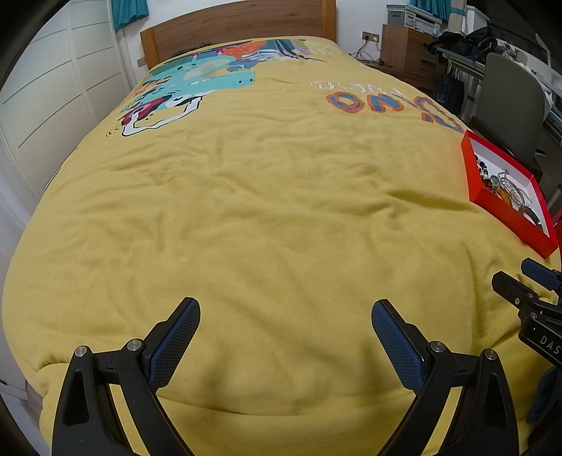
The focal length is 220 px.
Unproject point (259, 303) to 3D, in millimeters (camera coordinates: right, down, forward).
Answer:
(-20, 48, 156)

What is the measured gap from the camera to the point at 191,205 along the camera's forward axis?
222 millimetres

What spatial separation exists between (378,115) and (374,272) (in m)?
0.333

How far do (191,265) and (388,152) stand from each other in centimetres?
28.0

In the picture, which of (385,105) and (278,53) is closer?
(385,105)

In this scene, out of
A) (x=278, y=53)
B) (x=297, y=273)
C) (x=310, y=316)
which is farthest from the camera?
(x=278, y=53)

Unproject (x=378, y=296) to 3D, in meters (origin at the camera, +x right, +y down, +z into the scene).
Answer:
(0.071, 0.044, 0.150)

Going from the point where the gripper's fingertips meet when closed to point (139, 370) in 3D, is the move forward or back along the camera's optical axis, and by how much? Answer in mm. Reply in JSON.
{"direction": "back", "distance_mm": 81}

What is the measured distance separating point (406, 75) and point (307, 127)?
5.496ft

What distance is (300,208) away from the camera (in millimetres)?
205

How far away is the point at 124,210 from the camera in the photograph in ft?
0.752

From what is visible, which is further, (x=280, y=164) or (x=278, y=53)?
(x=278, y=53)

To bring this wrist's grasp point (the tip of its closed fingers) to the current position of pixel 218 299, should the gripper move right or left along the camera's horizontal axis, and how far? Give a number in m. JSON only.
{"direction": "left", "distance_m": 0.053}

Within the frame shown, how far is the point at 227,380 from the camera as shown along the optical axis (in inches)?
4.92

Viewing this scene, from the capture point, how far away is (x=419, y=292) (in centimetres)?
14.7

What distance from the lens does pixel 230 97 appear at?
1.345 ft

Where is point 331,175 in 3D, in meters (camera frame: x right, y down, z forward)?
(0.050, -0.070, 0.230)

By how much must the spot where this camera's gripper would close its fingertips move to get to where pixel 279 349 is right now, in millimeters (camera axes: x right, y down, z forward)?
(-4, 42, 6)

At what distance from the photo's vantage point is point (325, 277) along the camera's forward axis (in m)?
0.163

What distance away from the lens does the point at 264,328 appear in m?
0.146

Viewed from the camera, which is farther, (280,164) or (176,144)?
(176,144)

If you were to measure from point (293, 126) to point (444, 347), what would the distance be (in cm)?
32.8

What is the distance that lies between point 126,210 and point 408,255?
33.0 cm

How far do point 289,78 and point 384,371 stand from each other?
0.694m

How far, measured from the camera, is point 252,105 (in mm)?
367

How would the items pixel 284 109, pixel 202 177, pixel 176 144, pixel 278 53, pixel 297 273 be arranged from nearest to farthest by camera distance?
1. pixel 297 273
2. pixel 202 177
3. pixel 176 144
4. pixel 284 109
5. pixel 278 53

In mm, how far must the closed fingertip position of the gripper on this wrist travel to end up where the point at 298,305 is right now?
28
